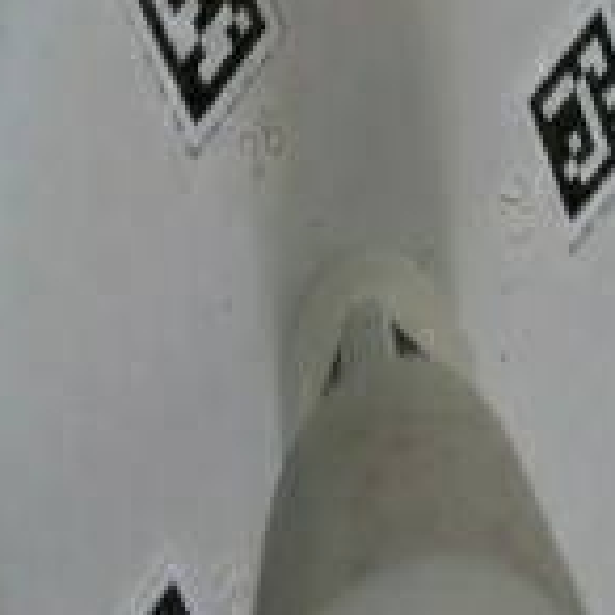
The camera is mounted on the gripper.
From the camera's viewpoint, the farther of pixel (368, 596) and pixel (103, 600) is pixel (103, 600).
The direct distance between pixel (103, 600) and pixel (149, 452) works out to 0.9 inches.
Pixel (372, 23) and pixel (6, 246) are 3.2 inches apart.
